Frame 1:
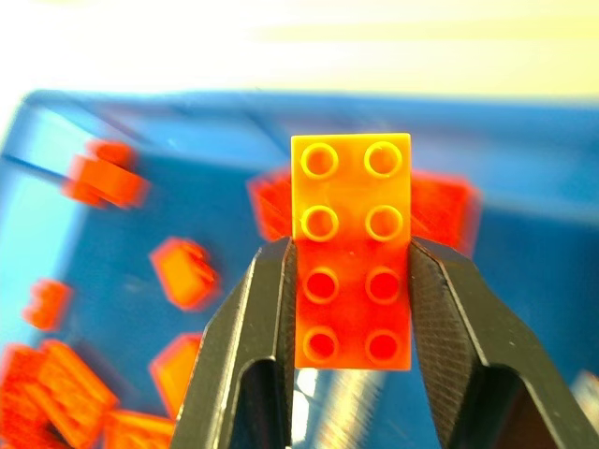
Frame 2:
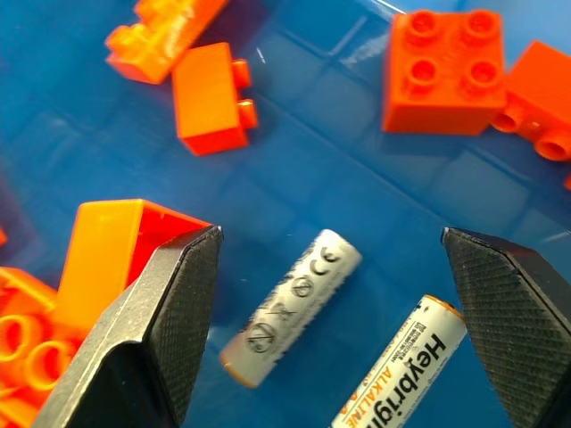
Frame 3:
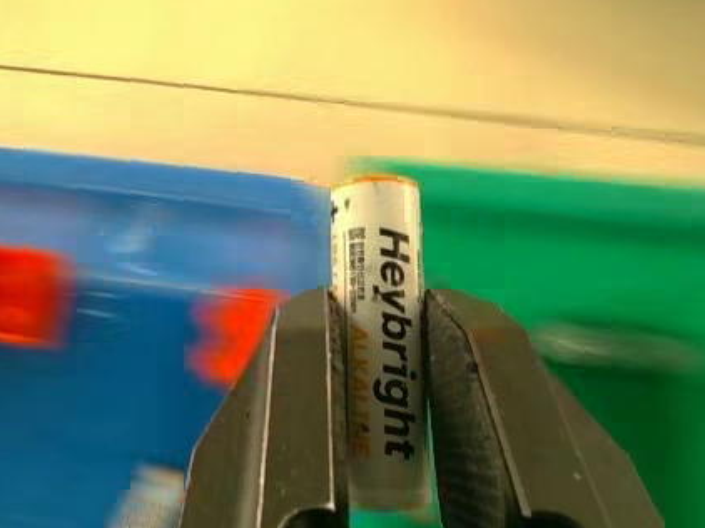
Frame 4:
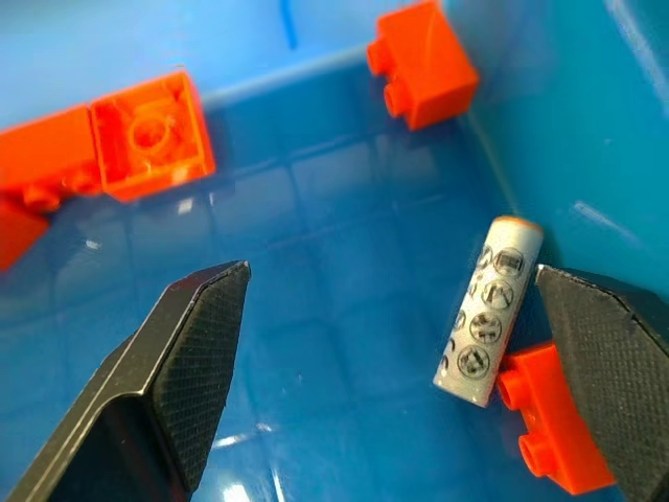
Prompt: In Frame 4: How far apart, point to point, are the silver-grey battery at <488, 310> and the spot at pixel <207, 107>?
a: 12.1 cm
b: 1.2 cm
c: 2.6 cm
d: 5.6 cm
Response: a

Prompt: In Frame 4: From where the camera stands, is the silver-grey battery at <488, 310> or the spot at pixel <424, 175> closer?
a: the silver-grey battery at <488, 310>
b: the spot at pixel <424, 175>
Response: a

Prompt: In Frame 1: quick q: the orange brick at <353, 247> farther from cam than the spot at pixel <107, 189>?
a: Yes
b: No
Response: b

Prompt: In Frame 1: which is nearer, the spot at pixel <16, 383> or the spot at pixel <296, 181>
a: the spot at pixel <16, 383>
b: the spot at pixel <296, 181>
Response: b

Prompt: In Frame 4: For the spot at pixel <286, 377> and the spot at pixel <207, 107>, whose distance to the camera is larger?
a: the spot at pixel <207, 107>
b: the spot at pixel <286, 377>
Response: a

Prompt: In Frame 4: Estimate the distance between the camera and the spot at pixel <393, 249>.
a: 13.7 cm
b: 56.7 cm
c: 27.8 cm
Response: a

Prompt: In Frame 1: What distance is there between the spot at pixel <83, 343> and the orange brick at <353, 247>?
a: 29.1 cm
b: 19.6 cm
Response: b

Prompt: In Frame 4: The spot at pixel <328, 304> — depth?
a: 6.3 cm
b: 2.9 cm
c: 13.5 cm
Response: c

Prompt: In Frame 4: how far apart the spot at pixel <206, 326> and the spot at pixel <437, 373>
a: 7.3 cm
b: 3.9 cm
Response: a

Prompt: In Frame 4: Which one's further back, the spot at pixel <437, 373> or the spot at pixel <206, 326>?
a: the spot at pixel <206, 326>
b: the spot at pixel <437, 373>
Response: b

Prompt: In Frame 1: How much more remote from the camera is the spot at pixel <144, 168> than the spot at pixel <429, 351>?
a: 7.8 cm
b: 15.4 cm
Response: b

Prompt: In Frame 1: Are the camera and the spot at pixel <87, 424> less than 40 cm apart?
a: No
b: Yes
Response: b

